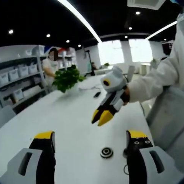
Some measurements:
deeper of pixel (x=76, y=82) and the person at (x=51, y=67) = The person at (x=51, y=67).
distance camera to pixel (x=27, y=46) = 1.89 meters.
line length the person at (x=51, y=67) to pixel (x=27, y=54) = 1.21 meters.
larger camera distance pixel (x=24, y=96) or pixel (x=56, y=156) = Pixel (x=24, y=96).
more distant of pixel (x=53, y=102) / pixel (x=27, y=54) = Pixel (x=27, y=54).
